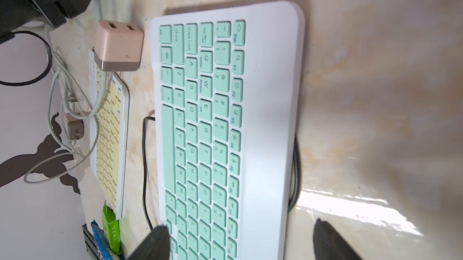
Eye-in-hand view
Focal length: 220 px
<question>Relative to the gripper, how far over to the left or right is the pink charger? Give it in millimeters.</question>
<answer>130 mm left.</answer>
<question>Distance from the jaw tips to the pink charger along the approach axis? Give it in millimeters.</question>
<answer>175 mm.</answer>
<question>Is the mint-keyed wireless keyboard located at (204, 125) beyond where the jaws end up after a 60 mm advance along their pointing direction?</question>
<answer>Yes.</answer>
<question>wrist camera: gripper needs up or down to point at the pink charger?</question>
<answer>Up.</answer>
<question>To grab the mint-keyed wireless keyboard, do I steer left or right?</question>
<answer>Left.</answer>
